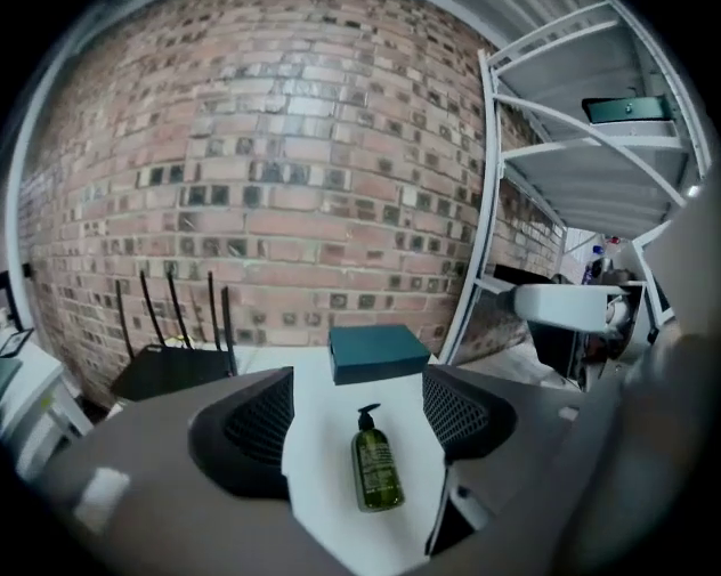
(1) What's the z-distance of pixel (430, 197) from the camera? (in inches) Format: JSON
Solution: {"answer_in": 16.9}
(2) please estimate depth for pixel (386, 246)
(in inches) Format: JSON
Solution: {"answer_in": 17.2}
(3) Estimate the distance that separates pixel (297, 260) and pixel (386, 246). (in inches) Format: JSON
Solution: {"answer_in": 8.9}
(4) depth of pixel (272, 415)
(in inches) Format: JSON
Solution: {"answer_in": 2.4}
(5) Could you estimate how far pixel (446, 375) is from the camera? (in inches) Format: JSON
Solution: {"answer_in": 2.8}
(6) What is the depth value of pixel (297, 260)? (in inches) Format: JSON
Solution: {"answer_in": 15.2}
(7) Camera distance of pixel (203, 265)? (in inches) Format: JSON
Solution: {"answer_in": 12.7}
